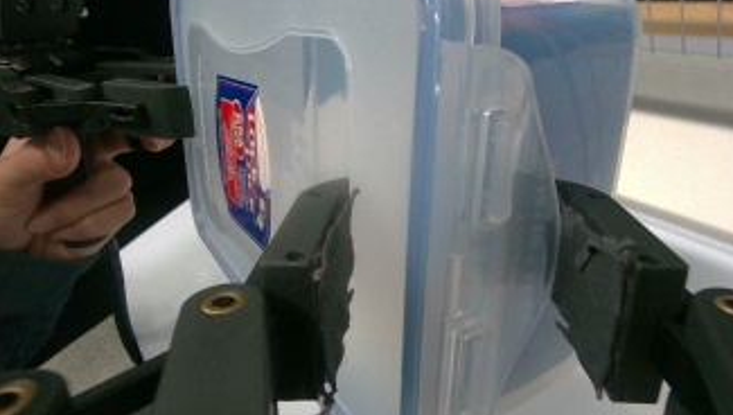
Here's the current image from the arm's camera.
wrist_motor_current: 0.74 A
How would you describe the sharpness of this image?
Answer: Slightly soft and grainy
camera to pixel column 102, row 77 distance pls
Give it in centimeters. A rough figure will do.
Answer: 27 cm.
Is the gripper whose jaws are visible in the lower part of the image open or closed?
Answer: Open
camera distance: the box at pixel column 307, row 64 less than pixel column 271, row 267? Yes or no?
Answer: No.
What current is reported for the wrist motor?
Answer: 0.74 A
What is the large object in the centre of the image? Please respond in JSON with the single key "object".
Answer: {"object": "clear plastic storage container"}
